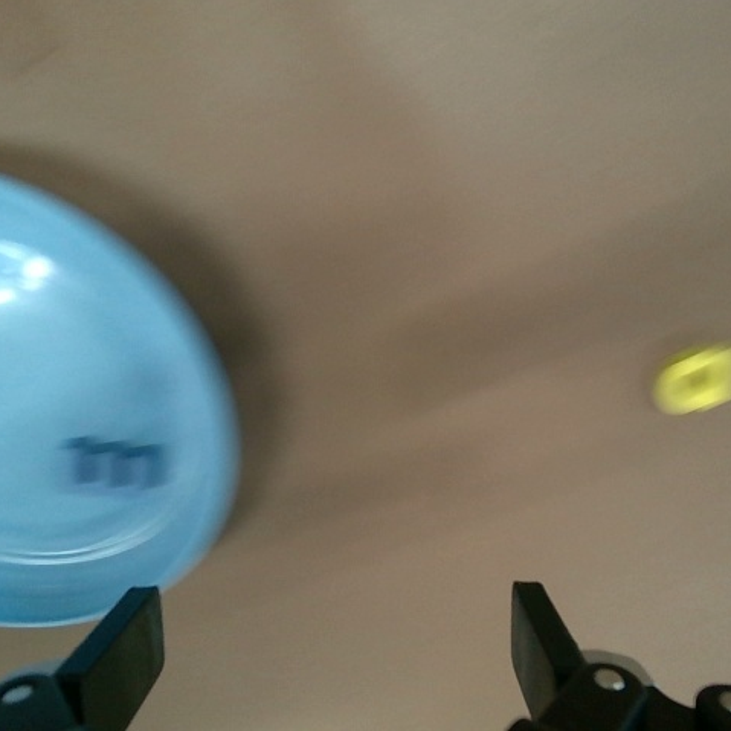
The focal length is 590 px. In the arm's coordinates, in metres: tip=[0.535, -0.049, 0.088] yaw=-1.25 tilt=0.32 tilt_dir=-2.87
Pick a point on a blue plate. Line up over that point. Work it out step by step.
Blue plate: at (61, 425)
Where the gripper would land: (355, 427)
Offset right in the image ~ -0.125 m
Offset up in the image ~ 0.005 m
Image right, in the arm's axes = (cos(yaw), sin(yaw)) = (cos(-1.25), sin(-1.25)) = (0.315, -0.949)
Image up, in the arm's axes = (-sin(yaw), cos(yaw)) = (0.949, 0.315)
Move = offset right * image right + offset up * image up = -0.125 * (0.315, -0.949) + 0.005 * (0.949, 0.315) = (-0.035, 0.120) m
Goal = tip + move = (0.535, -0.049) + (-0.035, 0.120) = (0.500, 0.071) m
Distance to move = sqrt((-0.035)**2 + 0.120**2) = 0.125 m
Lined up before moving (within 0.02 m)? 0.125 >= 0.02, so no
